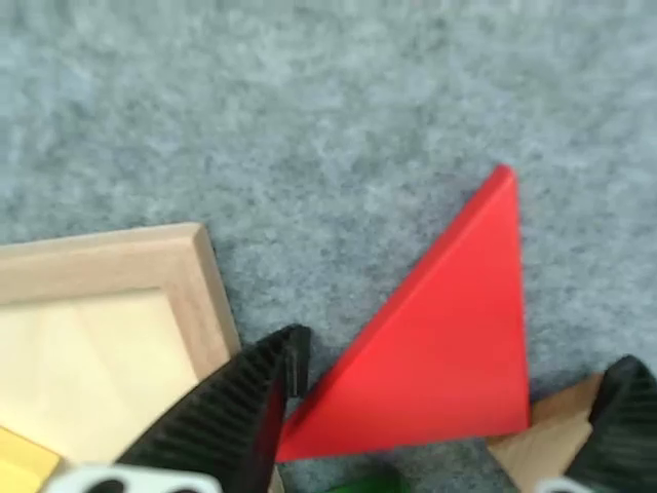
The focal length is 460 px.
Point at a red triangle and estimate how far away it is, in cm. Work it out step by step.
Location: (434, 370)
Edge pixels: (384, 305), (527, 424)
Size in pixels = √((527 - 384)² + (424 - 305)²) = 186 px
Real size ≈ 4.7 cm
Depth = focal length · real size / size in pixels = 460 · 4.7 / 186 = 11.6 cm
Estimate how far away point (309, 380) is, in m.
0.122
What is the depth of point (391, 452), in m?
0.133
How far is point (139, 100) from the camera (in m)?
0.091
